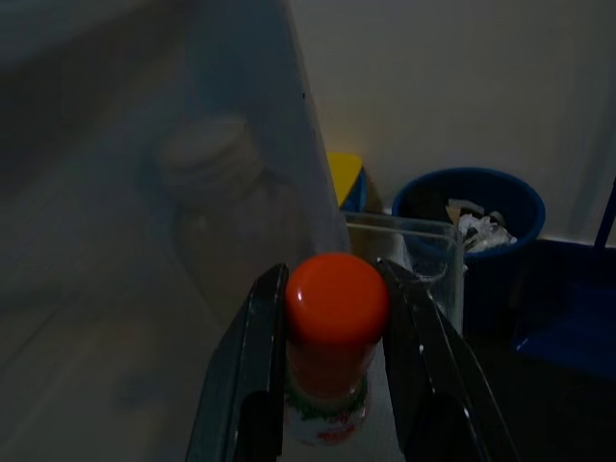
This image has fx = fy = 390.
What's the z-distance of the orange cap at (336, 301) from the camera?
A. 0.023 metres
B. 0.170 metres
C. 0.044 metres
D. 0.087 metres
D
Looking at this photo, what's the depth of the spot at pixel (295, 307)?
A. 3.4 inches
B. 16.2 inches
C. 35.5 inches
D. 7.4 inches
A
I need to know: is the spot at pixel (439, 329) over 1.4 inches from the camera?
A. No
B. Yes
B
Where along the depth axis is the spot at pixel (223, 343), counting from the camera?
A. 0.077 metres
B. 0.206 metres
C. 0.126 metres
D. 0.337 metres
A
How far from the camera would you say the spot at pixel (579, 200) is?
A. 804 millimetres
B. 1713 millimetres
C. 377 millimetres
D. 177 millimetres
A
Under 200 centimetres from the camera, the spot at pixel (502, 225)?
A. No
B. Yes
B
